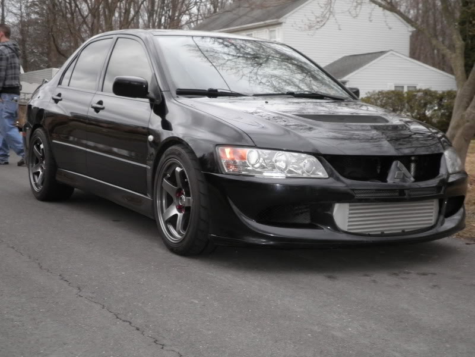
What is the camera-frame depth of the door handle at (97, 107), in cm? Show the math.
Edge pixels: (91, 108), (103, 101)
Actual size across the line of sight: about 9.5 cm
Size in pixels = sqrt((103 - 91)^2 + (108 - 101)^2) = 14 px
Focal length: about 700 px
Depth = focal length * actual size / size in pixels = 700 * 9.5 / 14 = 475.0 cm
